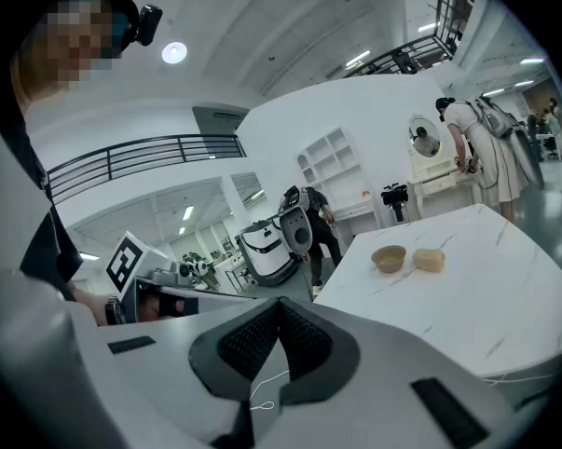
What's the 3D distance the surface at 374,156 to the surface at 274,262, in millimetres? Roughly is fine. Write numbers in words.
Two thousand two hundred seventy-seven millimetres
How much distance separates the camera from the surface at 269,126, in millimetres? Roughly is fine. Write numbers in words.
Two thousand six hundred seventy-eight millimetres
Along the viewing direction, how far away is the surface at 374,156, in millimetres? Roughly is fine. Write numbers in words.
One thousand seven hundred eighty-four millimetres
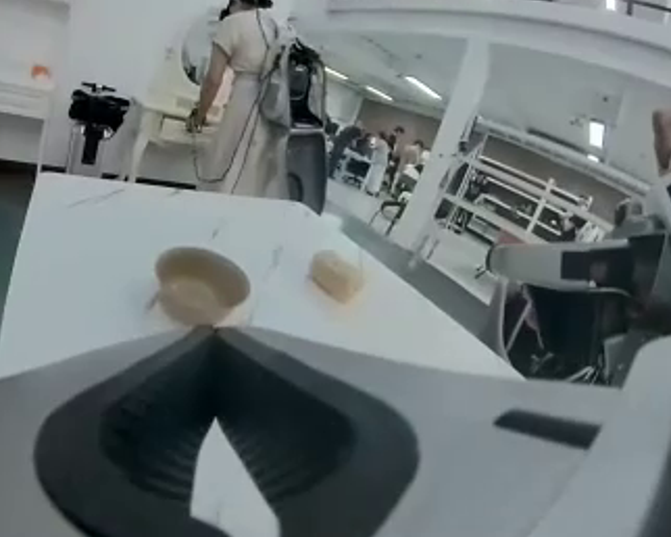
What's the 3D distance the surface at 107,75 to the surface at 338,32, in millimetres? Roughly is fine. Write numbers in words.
Three thousand seven hundred eighty-six millimetres
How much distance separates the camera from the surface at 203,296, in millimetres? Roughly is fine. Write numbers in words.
Three hundred seventy-seven millimetres
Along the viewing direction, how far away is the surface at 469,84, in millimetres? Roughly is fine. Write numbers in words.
Three thousand fifty-two millimetres
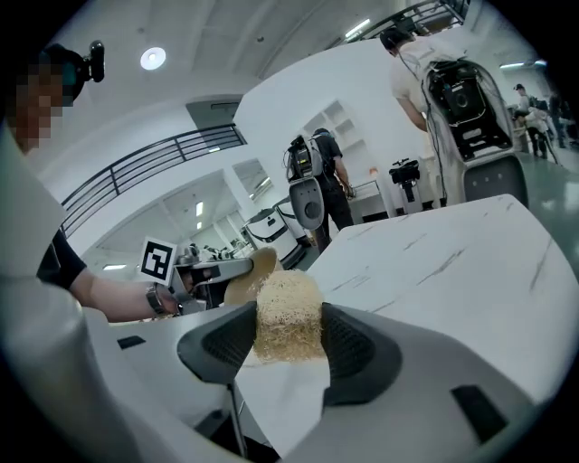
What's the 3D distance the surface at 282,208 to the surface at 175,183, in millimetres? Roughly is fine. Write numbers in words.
Two thousand one hundred thirty-three millimetres
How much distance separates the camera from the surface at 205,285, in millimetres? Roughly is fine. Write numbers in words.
Two hundred twenty-four millimetres
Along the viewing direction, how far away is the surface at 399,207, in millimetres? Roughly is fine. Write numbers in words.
One thousand six hundred ninety-nine millimetres
